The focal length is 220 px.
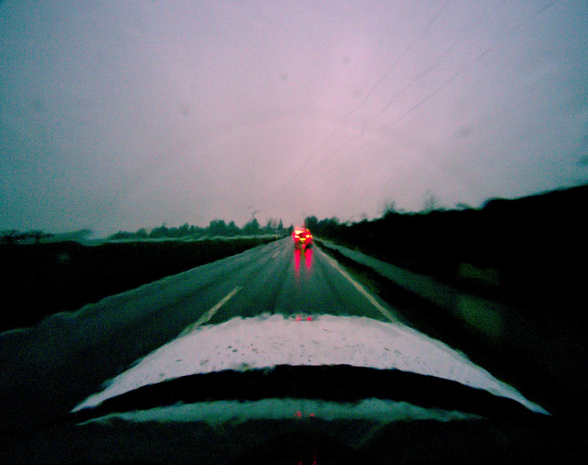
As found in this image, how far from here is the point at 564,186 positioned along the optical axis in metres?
13.0

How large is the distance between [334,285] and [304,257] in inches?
627

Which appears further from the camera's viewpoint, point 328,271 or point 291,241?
point 291,241

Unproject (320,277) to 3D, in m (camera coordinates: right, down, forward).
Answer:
(0.79, 1.56, 7.56)

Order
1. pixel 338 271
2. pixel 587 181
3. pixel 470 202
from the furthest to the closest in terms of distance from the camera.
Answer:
pixel 470 202
pixel 587 181
pixel 338 271

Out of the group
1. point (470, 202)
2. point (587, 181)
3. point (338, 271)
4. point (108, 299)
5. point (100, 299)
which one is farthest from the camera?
point (470, 202)

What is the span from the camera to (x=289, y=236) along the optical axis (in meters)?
22.4

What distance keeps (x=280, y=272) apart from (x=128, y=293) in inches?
190

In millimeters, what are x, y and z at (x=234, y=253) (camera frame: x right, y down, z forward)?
(-5886, 1981, 20323)

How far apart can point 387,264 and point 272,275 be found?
21.4ft

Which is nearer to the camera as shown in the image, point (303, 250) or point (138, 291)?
point (138, 291)

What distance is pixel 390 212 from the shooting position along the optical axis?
44.2 meters

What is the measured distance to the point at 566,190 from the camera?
13.3 metres

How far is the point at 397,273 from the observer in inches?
358

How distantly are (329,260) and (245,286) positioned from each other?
22.0 feet

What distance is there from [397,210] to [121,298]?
4292 cm

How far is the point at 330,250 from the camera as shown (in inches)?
779

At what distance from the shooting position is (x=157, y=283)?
25.9ft

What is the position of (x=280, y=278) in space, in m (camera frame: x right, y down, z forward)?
(-0.57, 1.57, 7.39)

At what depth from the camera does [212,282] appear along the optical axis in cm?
725

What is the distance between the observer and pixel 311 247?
2224cm

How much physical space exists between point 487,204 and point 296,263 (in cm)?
1761

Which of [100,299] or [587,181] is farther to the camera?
[587,181]
